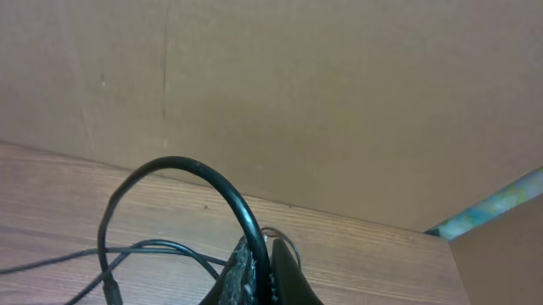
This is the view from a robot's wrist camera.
[request] distance camera the spot at (269, 41)
A: 57.6 centimeters
B: 88.6 centimeters
C: 24.3 centimeters
D: 37.4 centimeters
[reply] D
[request] Could you check which is nearer to the camera, the spot at (478, 63) or the spot at (358, 131)?
A: the spot at (478, 63)
B: the spot at (358, 131)
[reply] A
[request] Estimate the distance from the camera to the spot at (130, 241).
A: 51.3 centimeters
B: 13.5 centimeters
C: 100.3 centimeters
D: 26.3 centimeters
[reply] A
[request] Of the spot at (469, 37) and the spot at (401, 203), which is a longer way from the camera?
A: the spot at (469, 37)
B: the spot at (401, 203)
[reply] B
